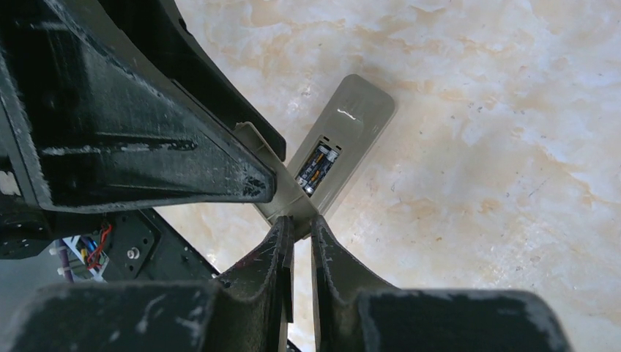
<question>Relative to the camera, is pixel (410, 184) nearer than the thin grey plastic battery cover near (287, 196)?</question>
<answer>No</answer>
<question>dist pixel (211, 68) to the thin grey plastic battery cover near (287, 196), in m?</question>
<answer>0.07 m</answer>
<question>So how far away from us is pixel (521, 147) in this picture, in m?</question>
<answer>0.23 m</answer>
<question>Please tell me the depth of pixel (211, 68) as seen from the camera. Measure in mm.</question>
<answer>149 mm</answer>
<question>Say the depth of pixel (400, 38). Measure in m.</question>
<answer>0.26 m</answer>
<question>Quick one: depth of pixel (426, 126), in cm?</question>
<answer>25 cm</answer>
